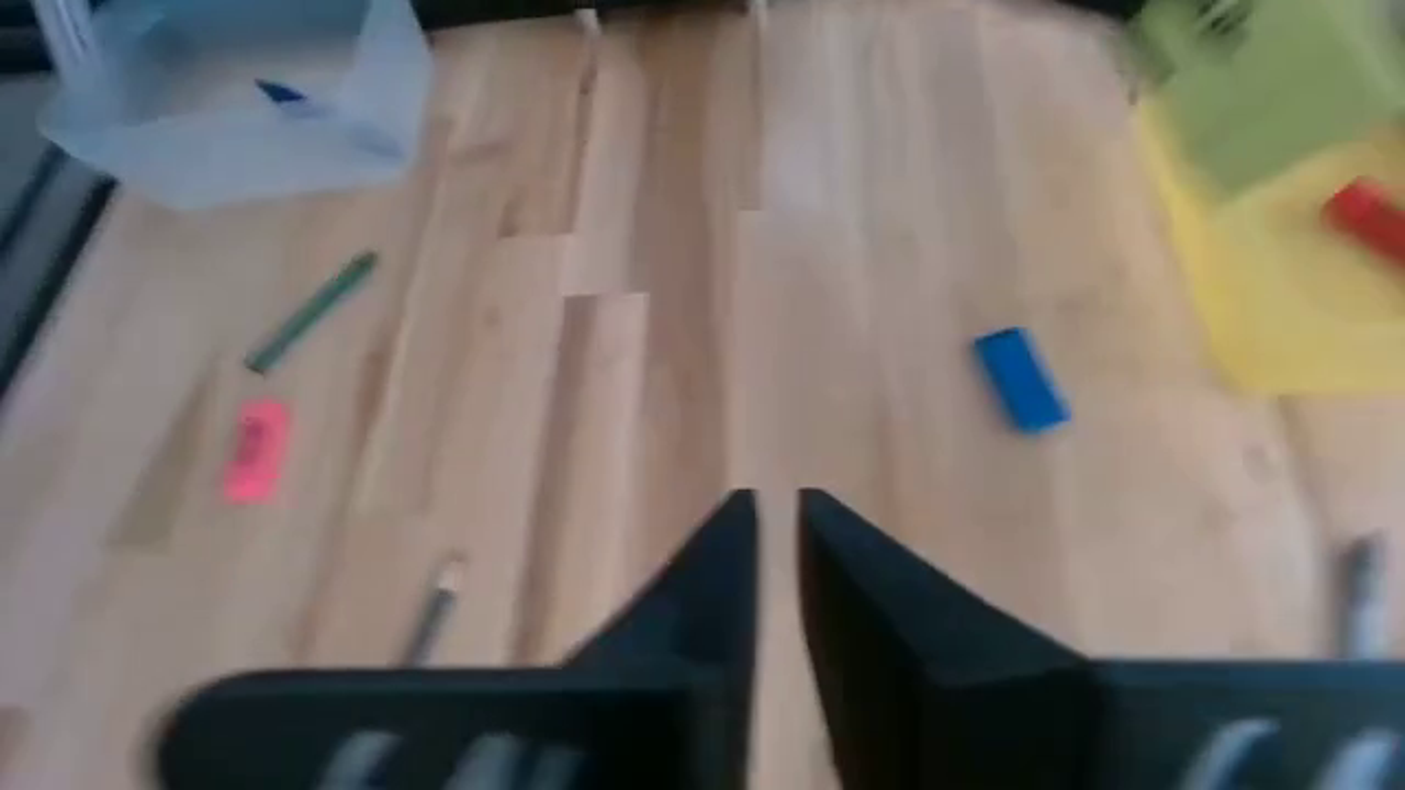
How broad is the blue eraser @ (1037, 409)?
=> 2.2 cm
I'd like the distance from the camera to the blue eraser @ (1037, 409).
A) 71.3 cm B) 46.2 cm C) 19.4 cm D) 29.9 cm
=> D)
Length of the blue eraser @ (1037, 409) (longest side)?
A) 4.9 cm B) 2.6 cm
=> A)
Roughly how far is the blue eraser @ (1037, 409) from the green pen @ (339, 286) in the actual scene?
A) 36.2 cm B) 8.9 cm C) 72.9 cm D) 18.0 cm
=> A)
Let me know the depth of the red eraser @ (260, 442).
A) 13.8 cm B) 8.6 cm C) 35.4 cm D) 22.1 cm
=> C)
